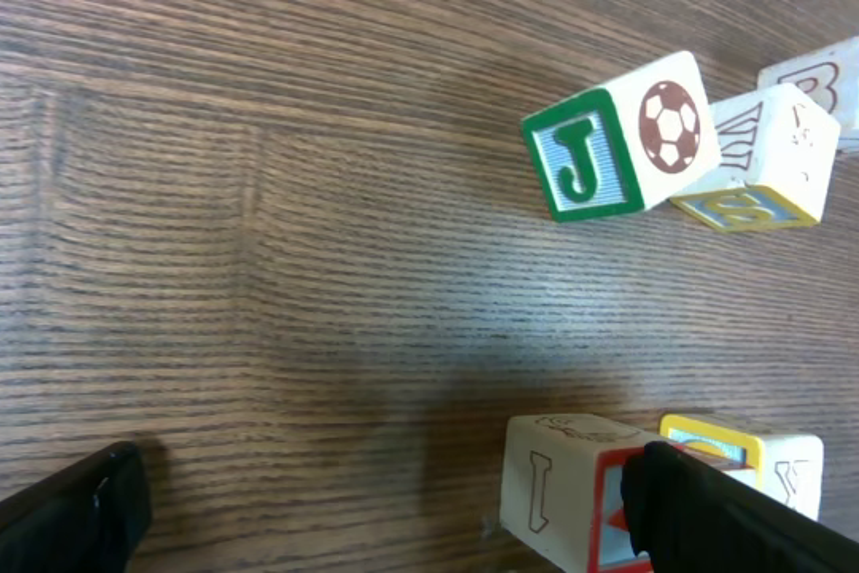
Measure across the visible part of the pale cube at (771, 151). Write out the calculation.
True size ≈ 4.4 cm
Edge pixels: (737, 232), (798, 88)
Size in pixels = sqrt((798 - 737)^2 + (232 - 88)^2) = 156 px
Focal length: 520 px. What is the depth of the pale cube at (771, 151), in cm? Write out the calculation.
Depth = focal length * true size / size in pixels = 520 * 4.4 / 156 = 14.7 cm
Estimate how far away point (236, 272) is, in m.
0.11
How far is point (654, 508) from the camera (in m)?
0.09
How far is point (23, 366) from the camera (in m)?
0.09
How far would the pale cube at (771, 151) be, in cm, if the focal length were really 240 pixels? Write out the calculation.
Depth = focal length * true size / size in pixels = 240 * 4.4 / 156 = 6.8 cm
